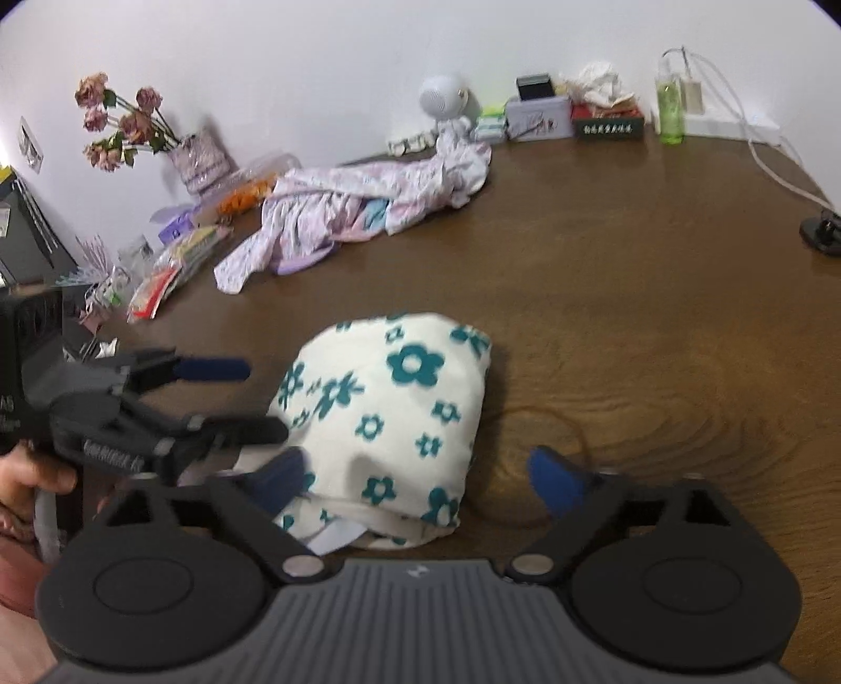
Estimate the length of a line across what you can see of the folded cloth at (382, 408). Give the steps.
True size ~ 13.9 cm
Edge pixels: (377, 317), (390, 550)
Size in pixels = sqrt((390 - 377)**2 + (550 - 317)**2) = 233 px
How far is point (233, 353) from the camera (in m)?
0.406
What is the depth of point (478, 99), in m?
0.581
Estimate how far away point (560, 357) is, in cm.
25.5
